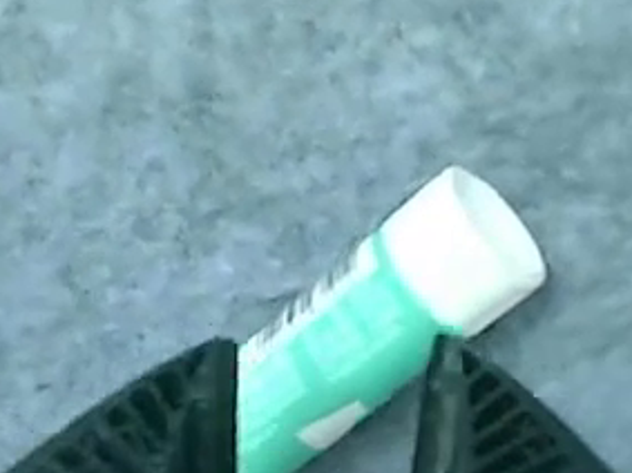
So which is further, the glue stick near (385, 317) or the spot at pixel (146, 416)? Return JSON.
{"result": "glue stick near (385, 317)"}
